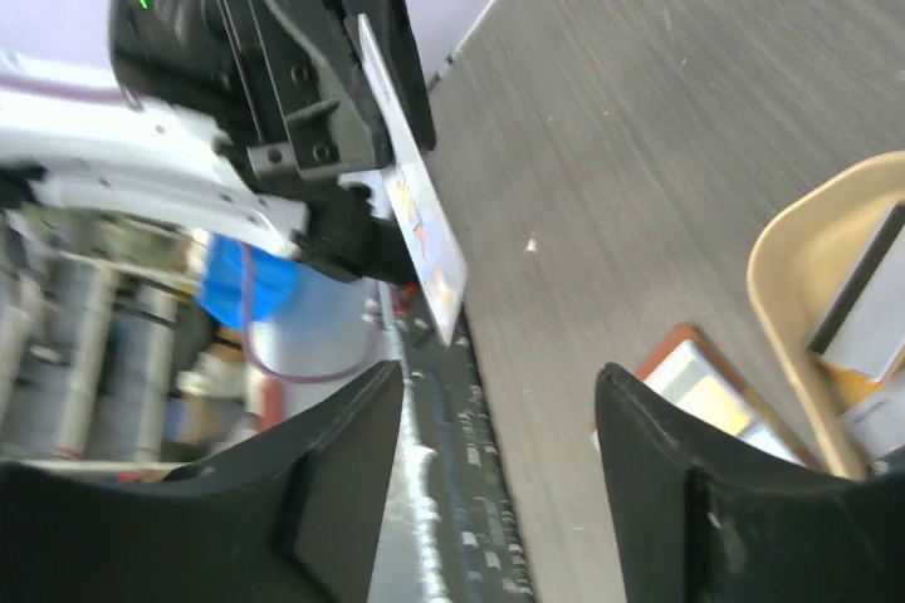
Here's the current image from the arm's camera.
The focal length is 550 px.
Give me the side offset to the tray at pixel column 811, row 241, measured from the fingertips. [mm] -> right 167 millimeters
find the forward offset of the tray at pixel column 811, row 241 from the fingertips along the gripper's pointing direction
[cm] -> roughly 13.1 centimeters
